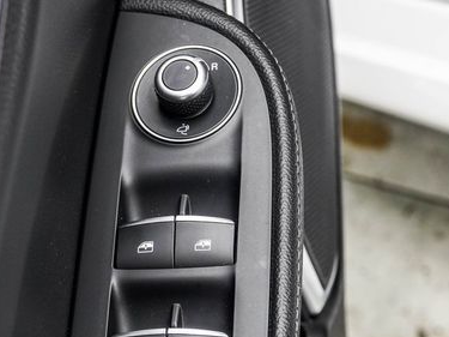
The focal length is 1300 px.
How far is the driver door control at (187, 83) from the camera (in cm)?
50.8
